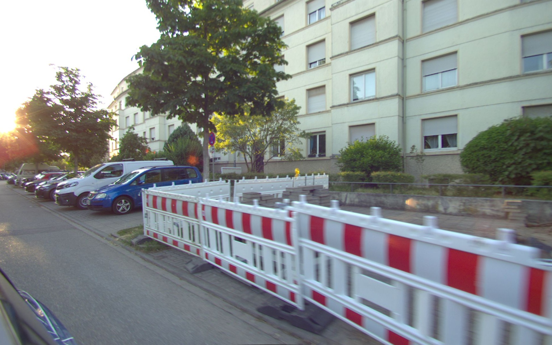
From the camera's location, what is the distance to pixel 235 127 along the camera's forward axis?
14613mm

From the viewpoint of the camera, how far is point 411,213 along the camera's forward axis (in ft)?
26.0

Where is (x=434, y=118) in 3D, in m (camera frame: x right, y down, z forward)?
(8.26, -2.64, 14.56)

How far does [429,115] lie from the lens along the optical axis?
14538 mm

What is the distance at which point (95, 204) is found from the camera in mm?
9623

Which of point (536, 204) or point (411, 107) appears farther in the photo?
point (411, 107)

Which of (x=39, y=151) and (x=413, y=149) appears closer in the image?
(x=413, y=149)

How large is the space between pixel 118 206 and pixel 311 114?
13631mm

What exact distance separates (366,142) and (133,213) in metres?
10.2

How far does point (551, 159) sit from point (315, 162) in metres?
12.8

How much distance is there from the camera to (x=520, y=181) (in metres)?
8.53

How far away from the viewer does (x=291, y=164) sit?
2098 centimetres

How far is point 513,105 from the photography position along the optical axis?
1226 centimetres

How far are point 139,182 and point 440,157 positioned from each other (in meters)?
13.7

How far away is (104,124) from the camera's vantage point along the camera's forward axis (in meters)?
17.0

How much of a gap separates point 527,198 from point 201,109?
8342mm

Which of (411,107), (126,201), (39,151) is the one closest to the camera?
(126,201)

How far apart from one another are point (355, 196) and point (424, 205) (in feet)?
7.19

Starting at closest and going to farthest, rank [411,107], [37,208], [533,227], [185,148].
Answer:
1. [533,227]
2. [37,208]
3. [411,107]
4. [185,148]

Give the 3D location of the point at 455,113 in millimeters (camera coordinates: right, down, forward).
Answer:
(8932, -2720, 13943)

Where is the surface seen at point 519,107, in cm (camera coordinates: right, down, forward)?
(1048, -261, 1215)

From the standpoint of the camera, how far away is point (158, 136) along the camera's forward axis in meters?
35.2
